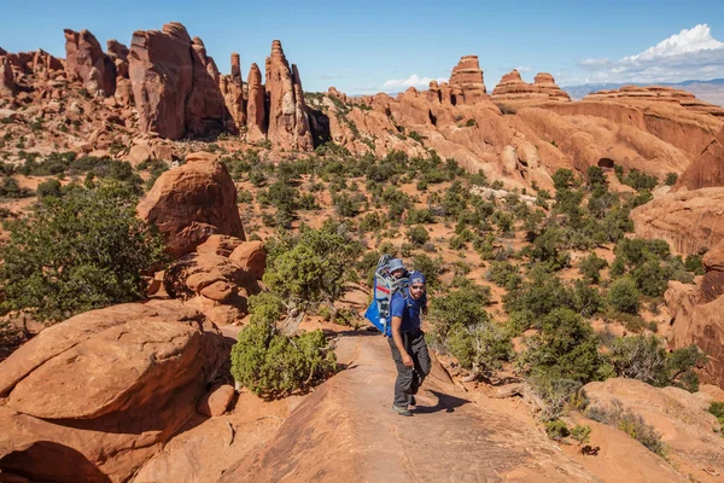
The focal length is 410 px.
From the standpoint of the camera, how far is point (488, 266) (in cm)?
2628

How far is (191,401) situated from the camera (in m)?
7.52

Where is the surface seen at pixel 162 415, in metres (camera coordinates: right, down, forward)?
(-3.37, 2.94, 6.95)

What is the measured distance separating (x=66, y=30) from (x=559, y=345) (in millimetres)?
67950

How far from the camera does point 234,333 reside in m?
10.9

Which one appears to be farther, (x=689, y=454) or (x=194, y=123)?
(x=194, y=123)

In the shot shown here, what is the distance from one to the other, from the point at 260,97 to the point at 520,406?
196 ft

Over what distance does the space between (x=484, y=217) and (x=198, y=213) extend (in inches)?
942

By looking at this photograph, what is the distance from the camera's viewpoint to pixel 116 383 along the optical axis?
6.29 m

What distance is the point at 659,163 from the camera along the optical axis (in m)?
44.8

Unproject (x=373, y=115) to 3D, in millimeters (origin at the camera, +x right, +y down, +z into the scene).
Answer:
(1808, -19888, 64875)

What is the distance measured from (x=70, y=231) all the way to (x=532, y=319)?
58.2 feet

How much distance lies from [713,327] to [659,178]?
3610cm

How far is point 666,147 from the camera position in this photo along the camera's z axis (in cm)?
4512

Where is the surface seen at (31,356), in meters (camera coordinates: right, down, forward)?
(-5.01, 1.75, 6.24)

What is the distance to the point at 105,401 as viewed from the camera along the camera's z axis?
20.4 feet

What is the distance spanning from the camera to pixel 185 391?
7.52 metres

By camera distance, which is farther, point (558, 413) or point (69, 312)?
point (69, 312)

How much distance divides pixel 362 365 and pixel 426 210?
2688cm

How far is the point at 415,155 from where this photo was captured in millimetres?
57094

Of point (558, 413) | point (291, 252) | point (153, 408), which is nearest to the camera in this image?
point (153, 408)

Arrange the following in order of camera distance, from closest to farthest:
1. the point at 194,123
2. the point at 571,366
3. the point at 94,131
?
the point at 571,366, the point at 94,131, the point at 194,123

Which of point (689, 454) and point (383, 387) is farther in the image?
point (689, 454)
